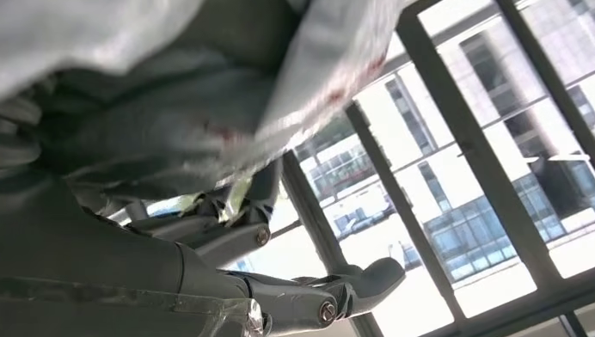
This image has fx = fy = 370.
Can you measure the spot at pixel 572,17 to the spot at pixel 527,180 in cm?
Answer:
Around 96 cm.
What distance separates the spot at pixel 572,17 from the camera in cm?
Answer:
Around 209 cm.
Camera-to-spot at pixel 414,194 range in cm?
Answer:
Around 231 cm.
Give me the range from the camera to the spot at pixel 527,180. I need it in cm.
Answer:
Around 215 cm.
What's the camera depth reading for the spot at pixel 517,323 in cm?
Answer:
Around 209 cm.
